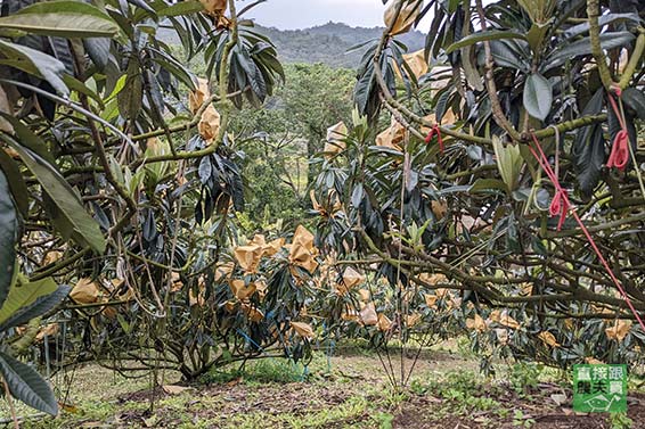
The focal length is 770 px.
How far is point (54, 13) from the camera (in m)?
1.550
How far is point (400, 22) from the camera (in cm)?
268.2
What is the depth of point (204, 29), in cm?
310.8
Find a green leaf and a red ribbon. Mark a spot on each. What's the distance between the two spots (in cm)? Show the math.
Green leaf: at (589, 148), depth ≈ 225.3 cm
Red ribbon: at (560, 191), depth ≈ 185.5 cm
Difference in the image plane ≈ 25.1 cm
Depth difference = 225.3 − 185.5 = 39.8 cm
Distance = √(difference in the image plane² + depth difference²) = √(25.1² + 39.8²) = 47.1 cm
